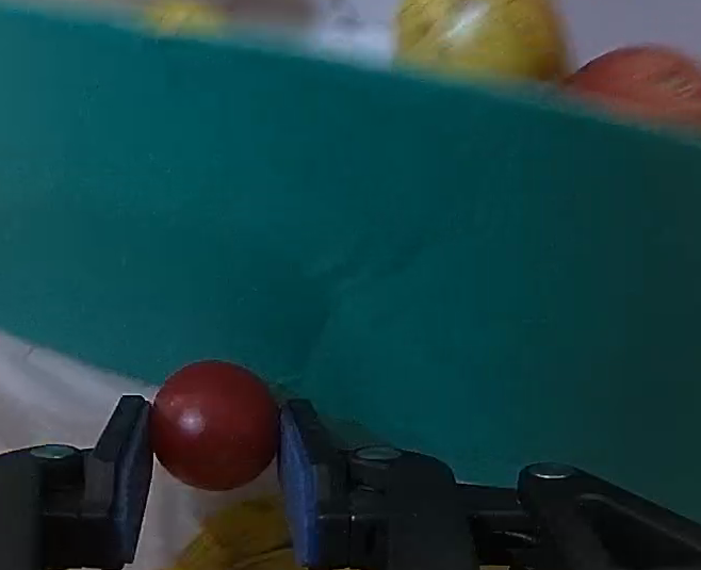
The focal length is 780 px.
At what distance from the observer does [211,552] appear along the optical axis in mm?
175

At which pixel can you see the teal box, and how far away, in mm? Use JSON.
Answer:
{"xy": [468, 247], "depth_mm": 136}

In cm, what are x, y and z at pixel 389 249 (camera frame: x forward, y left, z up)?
(14.1, -0.7, 0.6)

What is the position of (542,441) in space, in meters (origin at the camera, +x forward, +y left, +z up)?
(0.169, -0.043, -0.034)

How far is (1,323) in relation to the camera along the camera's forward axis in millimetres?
205

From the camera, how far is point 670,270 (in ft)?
0.41

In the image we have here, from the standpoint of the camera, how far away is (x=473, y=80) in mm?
114

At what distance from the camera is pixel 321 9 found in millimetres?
340

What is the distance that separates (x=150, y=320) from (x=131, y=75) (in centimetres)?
6.8

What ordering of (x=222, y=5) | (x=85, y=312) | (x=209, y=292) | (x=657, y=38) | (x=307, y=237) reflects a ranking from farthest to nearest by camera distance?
(x=222, y=5) > (x=657, y=38) > (x=85, y=312) > (x=209, y=292) > (x=307, y=237)

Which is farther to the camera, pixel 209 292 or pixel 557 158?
pixel 209 292

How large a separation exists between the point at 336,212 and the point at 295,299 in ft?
0.09

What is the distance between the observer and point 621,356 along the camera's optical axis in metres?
0.14

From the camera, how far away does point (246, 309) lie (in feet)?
0.54

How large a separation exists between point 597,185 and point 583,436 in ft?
0.22

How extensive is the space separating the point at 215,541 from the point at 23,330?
0.263ft

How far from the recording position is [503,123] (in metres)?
0.12

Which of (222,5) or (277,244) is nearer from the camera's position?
(277,244)
